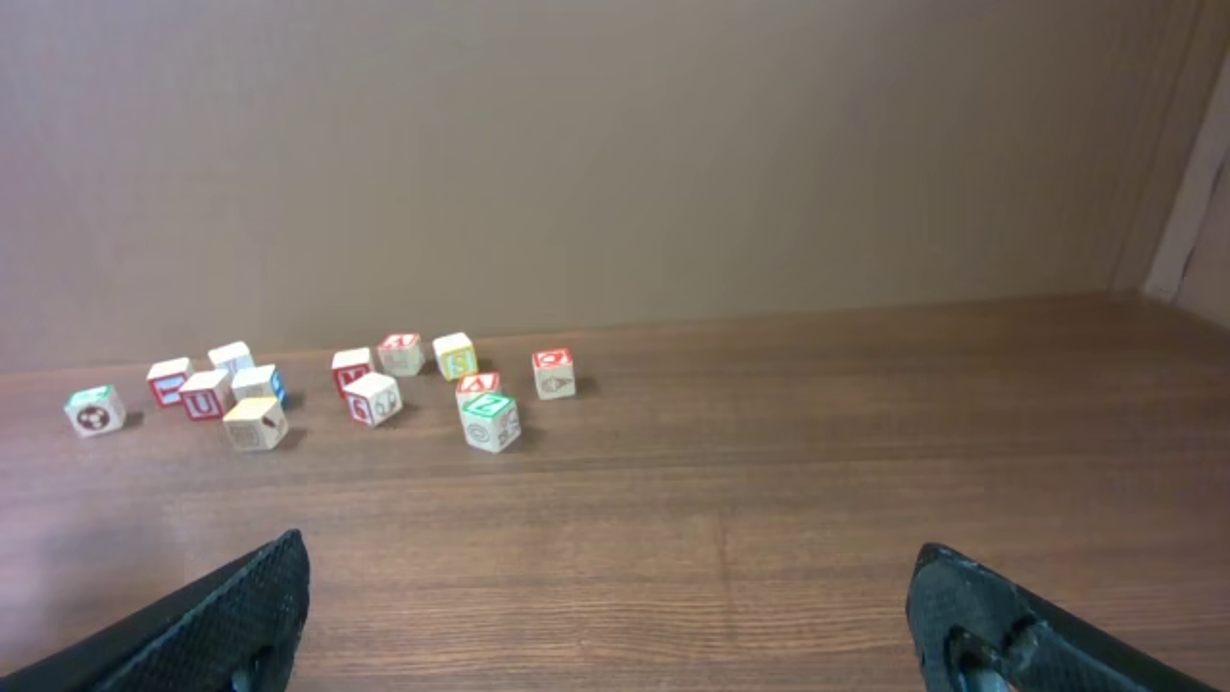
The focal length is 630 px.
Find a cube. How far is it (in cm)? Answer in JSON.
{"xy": [97, 412], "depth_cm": 51.4}
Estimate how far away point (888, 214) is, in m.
0.588
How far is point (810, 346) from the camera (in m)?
0.560
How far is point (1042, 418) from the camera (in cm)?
43.6
